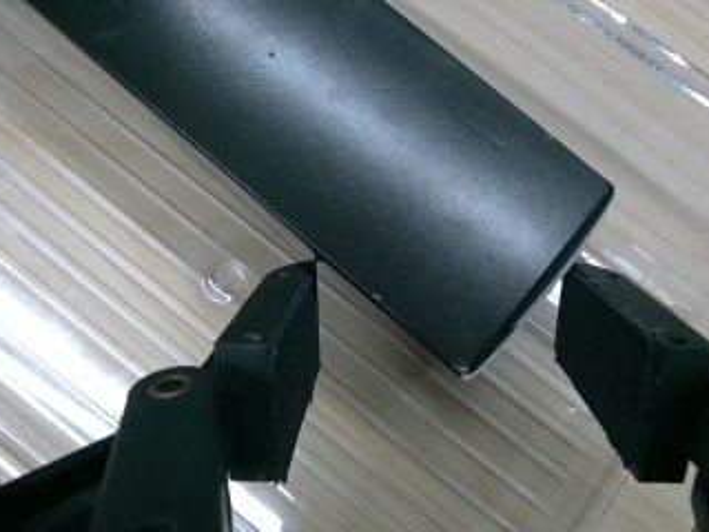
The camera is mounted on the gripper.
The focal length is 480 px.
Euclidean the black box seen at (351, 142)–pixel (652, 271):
106 mm
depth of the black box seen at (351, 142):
110 mm
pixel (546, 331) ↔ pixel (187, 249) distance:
112 mm
